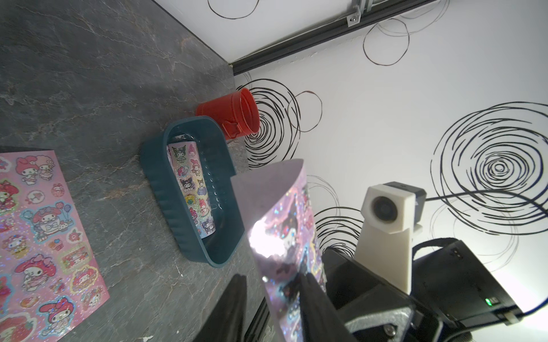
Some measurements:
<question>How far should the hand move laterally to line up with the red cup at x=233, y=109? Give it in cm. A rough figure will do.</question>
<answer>From here, 8 cm to the left.</answer>
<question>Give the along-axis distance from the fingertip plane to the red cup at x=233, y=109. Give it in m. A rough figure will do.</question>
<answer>0.34 m.</answer>
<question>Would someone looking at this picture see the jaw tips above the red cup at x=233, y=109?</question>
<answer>No.</answer>
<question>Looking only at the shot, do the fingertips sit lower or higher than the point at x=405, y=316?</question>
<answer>In the shot, the fingertips appear higher than the point at x=405, y=316.</answer>
